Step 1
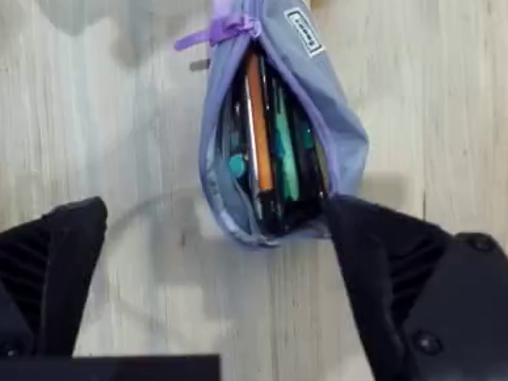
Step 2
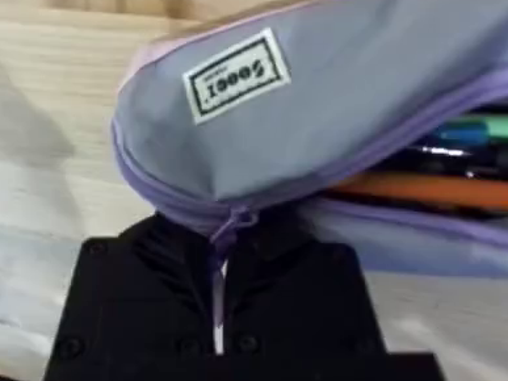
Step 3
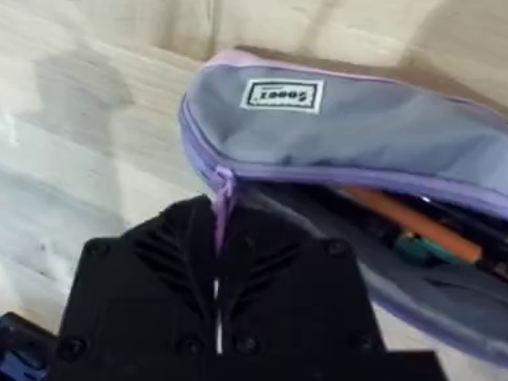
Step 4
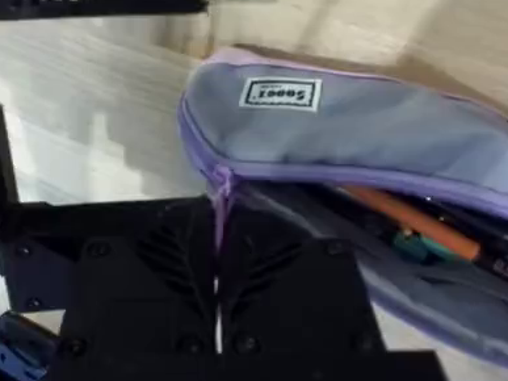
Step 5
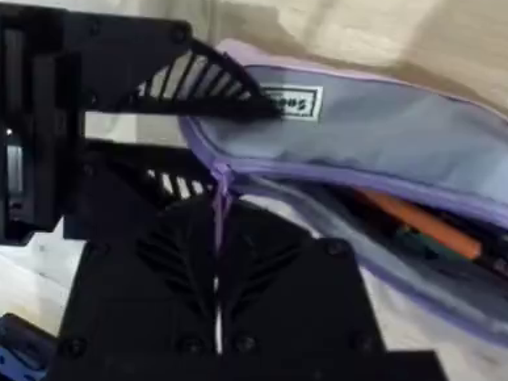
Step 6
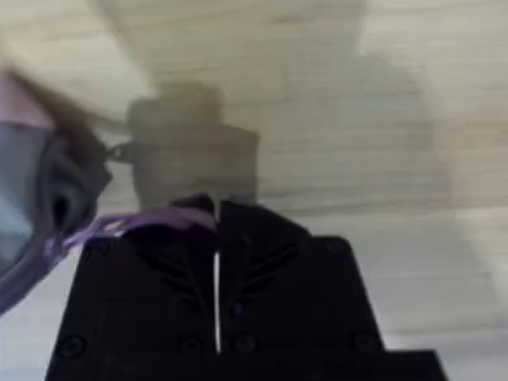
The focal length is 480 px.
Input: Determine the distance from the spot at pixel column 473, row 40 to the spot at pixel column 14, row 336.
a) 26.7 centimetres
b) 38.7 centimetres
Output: a
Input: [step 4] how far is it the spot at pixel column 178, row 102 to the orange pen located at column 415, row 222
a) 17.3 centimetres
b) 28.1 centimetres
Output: a
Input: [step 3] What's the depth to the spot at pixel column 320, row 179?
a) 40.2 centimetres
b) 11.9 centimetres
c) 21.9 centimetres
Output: c
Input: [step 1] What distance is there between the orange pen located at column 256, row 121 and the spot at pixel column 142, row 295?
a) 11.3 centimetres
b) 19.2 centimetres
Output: b
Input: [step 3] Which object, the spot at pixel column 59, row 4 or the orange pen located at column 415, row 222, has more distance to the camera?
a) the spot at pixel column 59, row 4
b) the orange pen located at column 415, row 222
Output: a
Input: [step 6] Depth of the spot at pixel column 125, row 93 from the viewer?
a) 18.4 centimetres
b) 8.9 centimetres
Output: a
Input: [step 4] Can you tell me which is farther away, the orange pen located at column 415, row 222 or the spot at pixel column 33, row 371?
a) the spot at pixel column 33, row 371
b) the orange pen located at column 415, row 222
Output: a
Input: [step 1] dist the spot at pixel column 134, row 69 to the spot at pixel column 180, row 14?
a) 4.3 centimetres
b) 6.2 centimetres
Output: b
